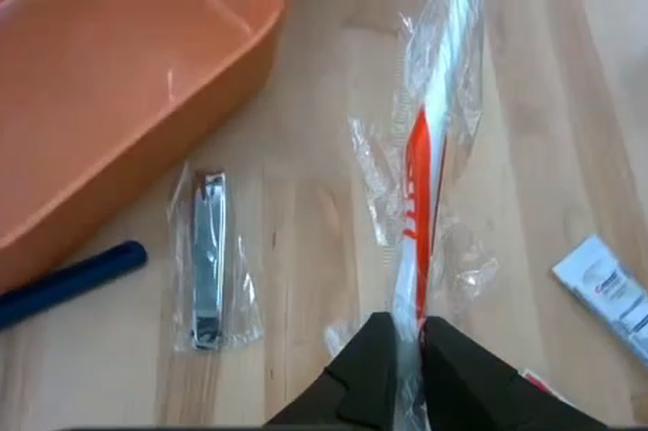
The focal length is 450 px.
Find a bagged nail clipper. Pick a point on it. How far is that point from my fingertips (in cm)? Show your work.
Where the fingertips would meet: at (407, 334), depth ≈ 11.0 cm
Bagged nail clipper: at (217, 321), depth ≈ 19.5 cm
Ahead = object depth - fingertip depth = 19.5 - 11.0 = 8.5 cm
Right of the fingertips ≈ -7.4 cm
Down from the fingertips ≈ 0.9 cm
Distance = √(ahead² + right² + down²) = √(8.5² + (-7.4)² + 0.9²) = 11.3 cm
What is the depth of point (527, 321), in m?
0.223
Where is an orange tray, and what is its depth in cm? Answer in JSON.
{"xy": [74, 89], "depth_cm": 20.9}
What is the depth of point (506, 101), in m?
0.262
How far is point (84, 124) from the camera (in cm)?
20.5
